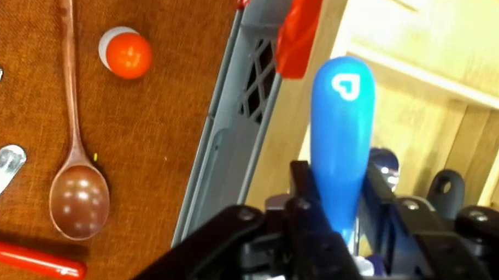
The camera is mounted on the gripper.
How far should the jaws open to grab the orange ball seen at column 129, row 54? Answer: About 3.1 cm, judging by the image.
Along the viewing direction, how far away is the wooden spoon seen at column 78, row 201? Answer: Close to 31.5 cm.
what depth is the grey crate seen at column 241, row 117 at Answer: The depth is 31.3 cm.
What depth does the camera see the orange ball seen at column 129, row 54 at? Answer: The depth is 26.7 cm.
